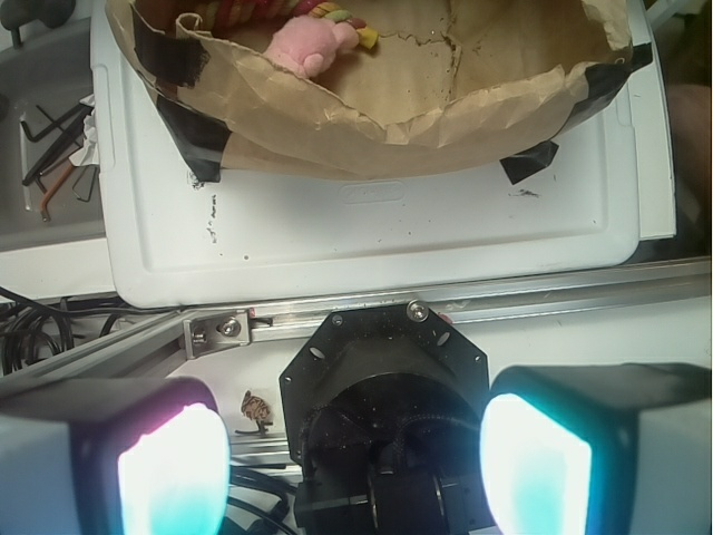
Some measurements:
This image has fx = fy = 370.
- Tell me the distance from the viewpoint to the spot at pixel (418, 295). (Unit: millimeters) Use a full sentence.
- The distance between the lens and the spot at pixel (418, 295) is 280 millimeters.
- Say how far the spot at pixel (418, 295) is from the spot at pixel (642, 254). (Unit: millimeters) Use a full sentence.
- The distance of the spot at pixel (418, 295) from the spot at pixel (642, 254) is about 183 millimeters.
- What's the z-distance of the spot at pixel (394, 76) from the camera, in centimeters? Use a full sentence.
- Seen from the camera, the spot at pixel (394, 76) lies at a depth of 27.1 centimeters.
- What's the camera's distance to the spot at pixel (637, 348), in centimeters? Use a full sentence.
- The distance between the lens and the spot at pixel (637, 348) is 28.4 centimeters.
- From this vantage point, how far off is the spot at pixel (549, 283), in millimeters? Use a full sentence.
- The distance from the camera to the spot at pixel (549, 283) is 277 millimeters.
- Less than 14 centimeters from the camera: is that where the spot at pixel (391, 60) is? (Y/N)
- N
